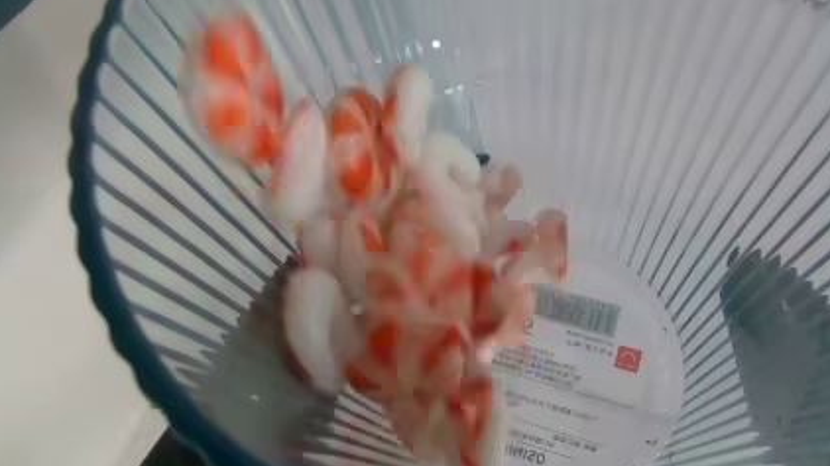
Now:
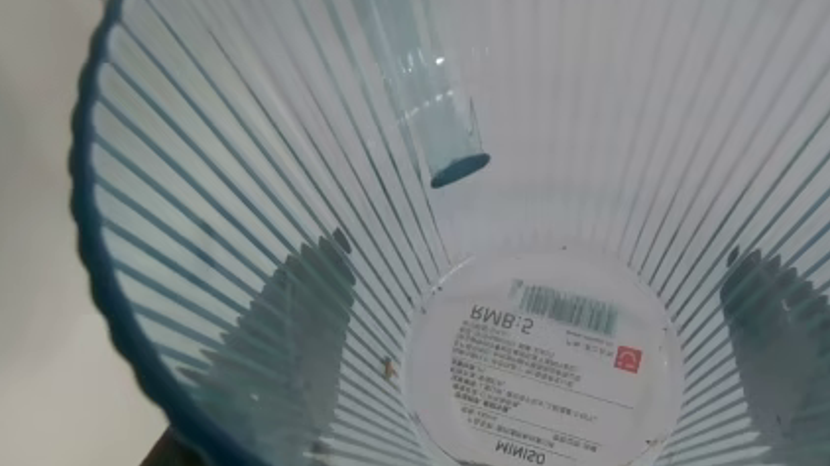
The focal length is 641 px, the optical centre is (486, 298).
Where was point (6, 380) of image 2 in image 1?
[18, 295]
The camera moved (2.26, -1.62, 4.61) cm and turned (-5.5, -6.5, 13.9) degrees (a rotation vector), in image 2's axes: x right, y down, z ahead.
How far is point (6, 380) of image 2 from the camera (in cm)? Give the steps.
Same point in image 1: (18, 295)
Lens distortion: small
With the camera's turn undone = (18, 295) rotated by (5.5, 6.5, -13.9) degrees = (127, 332)
Parallax in x = 127 − 6 = 121 px
Pixels from centre = 127 − 486 = -359 px
Depth = (focal length × move right − pixels from centre × move ahead) / parallax = (641 × 2.26 − (-359) × 4.61) / 121 = (1448.66 − (-1654.99)) / 121 = 3103.65 / 121 = 25.7 cm
